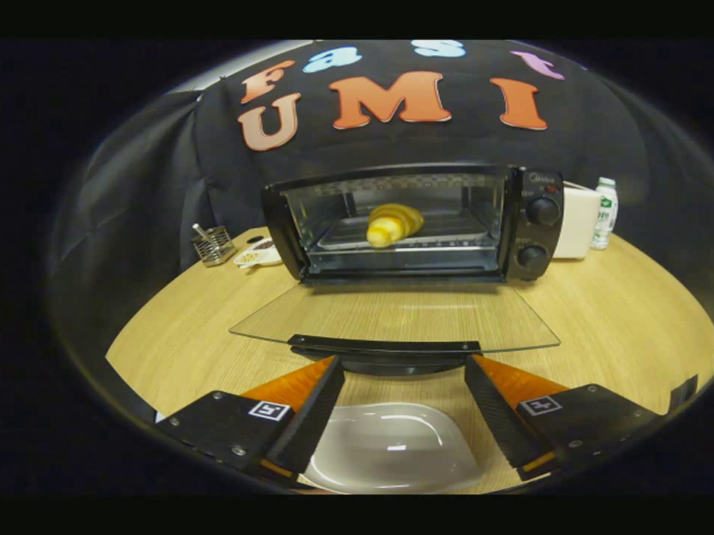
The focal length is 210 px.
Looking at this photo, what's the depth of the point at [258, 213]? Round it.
90 cm or so.

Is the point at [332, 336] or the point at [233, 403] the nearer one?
The closer one is the point at [233, 403].

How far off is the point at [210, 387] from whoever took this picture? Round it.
Its depth is about 21 cm.

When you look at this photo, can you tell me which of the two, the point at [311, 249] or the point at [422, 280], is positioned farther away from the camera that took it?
Farther: the point at [311, 249]

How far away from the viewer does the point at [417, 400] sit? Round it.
18 cm or so.

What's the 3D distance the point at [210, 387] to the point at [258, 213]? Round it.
About 87 cm apart.

